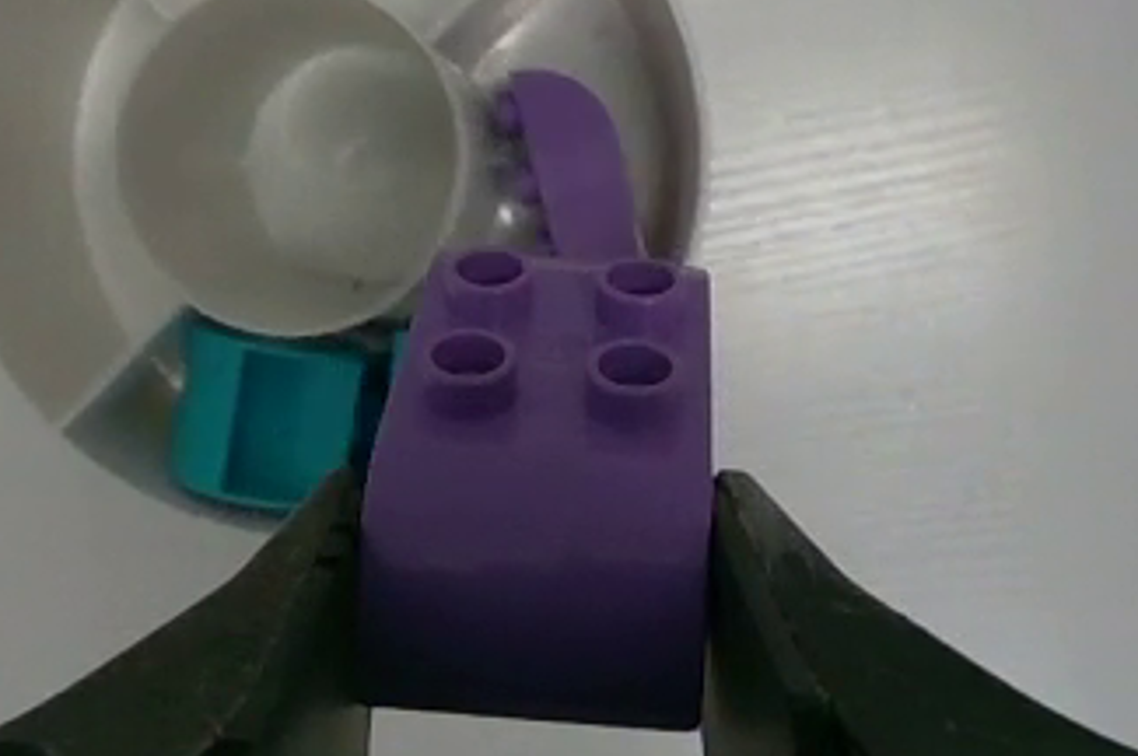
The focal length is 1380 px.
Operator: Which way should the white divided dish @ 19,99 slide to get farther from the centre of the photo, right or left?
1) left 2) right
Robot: 1) left
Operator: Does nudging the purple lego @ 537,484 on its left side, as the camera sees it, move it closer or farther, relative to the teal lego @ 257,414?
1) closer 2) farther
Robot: 2) farther
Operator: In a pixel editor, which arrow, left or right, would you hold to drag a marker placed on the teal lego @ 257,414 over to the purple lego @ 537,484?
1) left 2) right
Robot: 2) right
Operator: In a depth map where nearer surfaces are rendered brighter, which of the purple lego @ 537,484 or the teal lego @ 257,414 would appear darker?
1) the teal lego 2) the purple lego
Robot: 1) the teal lego
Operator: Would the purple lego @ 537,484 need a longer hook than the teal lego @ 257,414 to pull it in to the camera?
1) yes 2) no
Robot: 2) no
